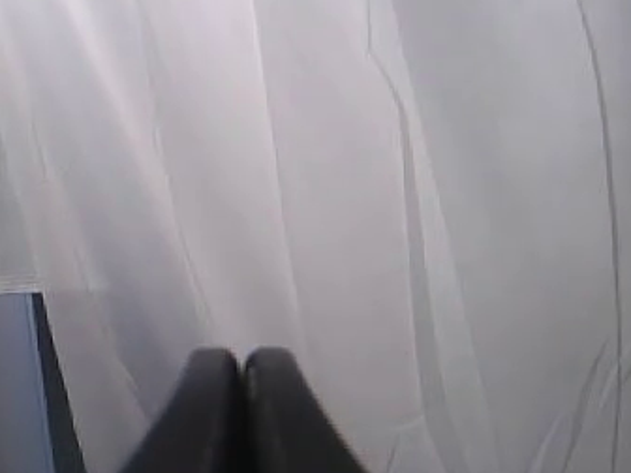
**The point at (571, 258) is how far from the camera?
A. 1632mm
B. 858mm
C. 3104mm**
B

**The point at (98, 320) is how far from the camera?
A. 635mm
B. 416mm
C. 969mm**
C

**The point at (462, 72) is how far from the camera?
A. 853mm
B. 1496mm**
A

